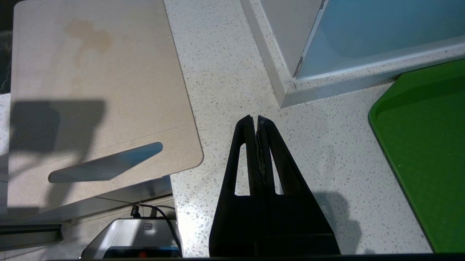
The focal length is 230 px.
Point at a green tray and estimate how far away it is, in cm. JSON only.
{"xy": [417, 112], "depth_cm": 32.8}
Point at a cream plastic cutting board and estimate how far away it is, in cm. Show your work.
Position in the image: (100, 104)
Edges: (11, 106), (190, 106)
Span in pixels = 190 − 11 = 179 px
Physical span ≈ 26.9 cm
Distance from the camera = focal length × physical span ÷ span in pixels = 230 × 26.9 ÷ 179 = 34.6 cm
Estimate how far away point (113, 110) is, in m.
0.341
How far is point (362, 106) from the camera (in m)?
0.335
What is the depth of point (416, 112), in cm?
32.8
